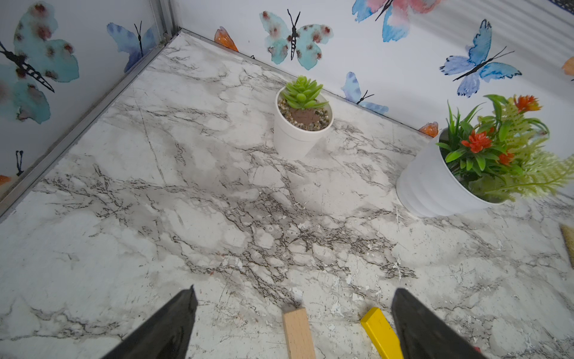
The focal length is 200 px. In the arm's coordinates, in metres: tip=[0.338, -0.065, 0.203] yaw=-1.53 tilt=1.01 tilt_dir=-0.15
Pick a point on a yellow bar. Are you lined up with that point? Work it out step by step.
Yellow bar: pixel (381, 334)
Where the gripper would land if lowered vertically: (247, 301)
Error right in the image ≈ 0.178 m
Error up in the image ≈ -0.036 m
Image right, in the arm's axes = (cos(yaw), sin(yaw)) = (cos(-1.53), sin(-1.53)) = (0.041, -0.999)
Image up, in the arm's axes = (-sin(yaw), cos(yaw)) = (0.999, 0.041)
Move = error right × image right + error up × image up = 0.178 × (0.041, -0.999) + (-0.036) × (0.999, 0.041) = (-0.029, -0.179) m
Target = tip + move = (0.338, -0.065) + (-0.029, -0.179) = (0.309, -0.244) m
Length of the move = √((-0.029)² + (-0.179)²) = 0.181 m
Lined up (within 0.02 m)? 0.181 ≥ 0.02, so no
